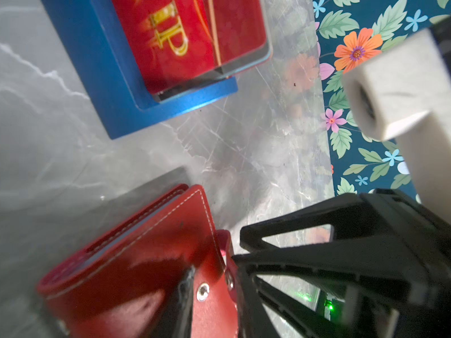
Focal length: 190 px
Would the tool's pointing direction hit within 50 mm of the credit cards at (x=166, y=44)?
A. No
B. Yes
A
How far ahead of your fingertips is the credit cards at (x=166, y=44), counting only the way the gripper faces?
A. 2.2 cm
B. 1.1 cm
A
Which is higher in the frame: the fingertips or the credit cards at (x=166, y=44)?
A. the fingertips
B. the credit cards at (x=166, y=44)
B
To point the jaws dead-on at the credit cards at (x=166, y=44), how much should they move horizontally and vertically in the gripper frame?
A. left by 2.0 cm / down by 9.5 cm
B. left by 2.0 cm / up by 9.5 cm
B
